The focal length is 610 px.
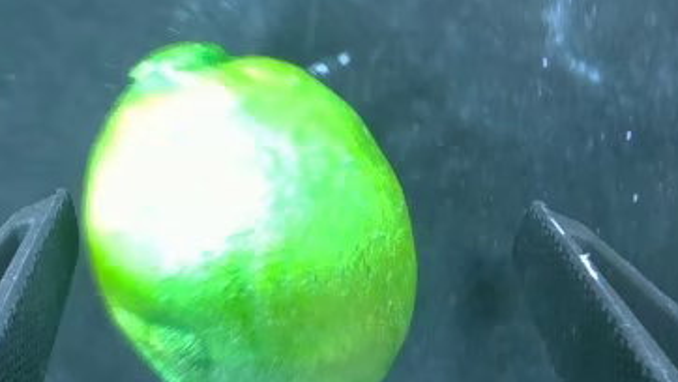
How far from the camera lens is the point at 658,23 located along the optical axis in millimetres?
162

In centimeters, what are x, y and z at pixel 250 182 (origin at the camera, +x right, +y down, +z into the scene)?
(-1.4, -0.1, 9.6)

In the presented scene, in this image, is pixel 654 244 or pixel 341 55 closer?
pixel 341 55

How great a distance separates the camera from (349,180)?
0.344 feet

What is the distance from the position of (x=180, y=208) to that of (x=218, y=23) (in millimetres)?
65

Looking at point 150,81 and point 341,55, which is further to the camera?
point 341,55

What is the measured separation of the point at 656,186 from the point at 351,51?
8.8 cm

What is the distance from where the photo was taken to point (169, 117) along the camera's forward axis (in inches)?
3.92

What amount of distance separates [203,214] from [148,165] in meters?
0.013

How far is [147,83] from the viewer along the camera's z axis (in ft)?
0.347

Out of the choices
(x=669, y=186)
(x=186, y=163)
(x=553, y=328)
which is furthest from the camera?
(x=669, y=186)

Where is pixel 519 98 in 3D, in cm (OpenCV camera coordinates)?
(4.4, -2.2, 16.1)

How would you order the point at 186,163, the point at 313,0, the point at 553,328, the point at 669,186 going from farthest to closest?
1. the point at 669,186
2. the point at 313,0
3. the point at 553,328
4. the point at 186,163

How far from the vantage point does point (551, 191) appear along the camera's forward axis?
167 millimetres

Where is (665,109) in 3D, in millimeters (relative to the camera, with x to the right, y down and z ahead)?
(80, -20, 167)

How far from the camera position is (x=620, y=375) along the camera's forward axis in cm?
9.5

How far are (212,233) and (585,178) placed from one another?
11.0cm

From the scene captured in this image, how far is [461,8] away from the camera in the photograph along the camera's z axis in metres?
0.154

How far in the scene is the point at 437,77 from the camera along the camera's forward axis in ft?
0.514

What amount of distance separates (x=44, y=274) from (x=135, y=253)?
0.021 metres

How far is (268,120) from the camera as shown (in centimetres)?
10.0
